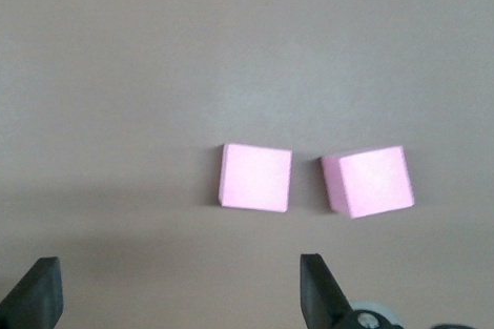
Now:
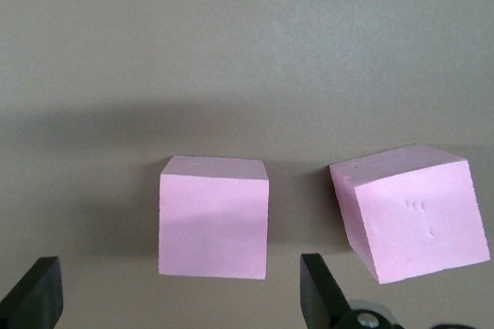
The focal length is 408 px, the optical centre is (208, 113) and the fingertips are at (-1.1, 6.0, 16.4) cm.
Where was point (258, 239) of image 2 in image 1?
[282, 187]
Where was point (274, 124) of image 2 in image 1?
[289, 128]
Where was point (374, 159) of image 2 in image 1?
[348, 152]
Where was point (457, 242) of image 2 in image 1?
[395, 194]
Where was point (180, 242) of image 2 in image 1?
[236, 187]
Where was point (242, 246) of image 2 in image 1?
[273, 191]
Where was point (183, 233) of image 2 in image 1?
[238, 181]
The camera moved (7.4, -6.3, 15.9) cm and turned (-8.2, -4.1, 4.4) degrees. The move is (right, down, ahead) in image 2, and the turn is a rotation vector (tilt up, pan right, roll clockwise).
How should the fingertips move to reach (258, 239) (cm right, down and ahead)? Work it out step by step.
In image 1: (282, 187)
Lens distortion: small
With the camera's turn undone = (282, 187) rotated by (8.2, 4.1, -4.4) degrees = (315, 122)
Parallax in y = 122 - 239 = -117 px
Pixels from centre = 122 - 113 = 9 px
Depth = (focal length × move down - pixels from centre × move ahead) / parallax = (408 × (-6.3) - 9 × 15.9) / (-117) = (-2570.4 - 143.1) / (-117) = -2713.5 / (-117) = 23.2 cm
Right of the camera = (x - centre x) × depth / focal length = (258 - 208) × 23.2 / 408 = 2.8 cm
Down from the camera = (y - centre y) × depth / focal length = (239 - 113) × 23.2 / 408 = 7.2 cm
Offset = (right, down, depth) - fingertips = (2.8, 7.2, 23.2) - (-1.1, 6.0, 16.4) = (3.9, 1.2, 6.8) cm
If I closed now, would that point be between the fingertips? no
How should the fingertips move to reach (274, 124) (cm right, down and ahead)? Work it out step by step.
In image 1: (289, 128)
Lens distortion: small
With the camera's turn undone = (289, 128) rotated by (8.2, 4.1, -4.4) degrees = (319, 62)
Parallax in y = 62 - 124 = -62 px
Pixels from centre = 62 - 113 = -51 px
Depth = (focal length × move down - pixels from centre × move ahead) / parallax = (408 × (-6.3) - (-51) × 15.9) / (-62) = (-2570.4 - (-810.9)) / (-62) = -1759.5 / (-62) = 28.4 cm
Right of the camera = (x - centre x) × depth / focal length = (274 - 208) × 28.4 / 408 = 4.6 cm
Down from the camera = (y - centre y) × depth / focal length = (124 - 113) × 28.4 / 408 = 0.8 cm
Offset = (right, down, depth) - fingertips = (4.6, 0.8, 28.4) - (-1.1, 6.0, 16.4) = (5.7, -5.2, 12.0) cm
If I closed now, would that point be between the fingertips? no
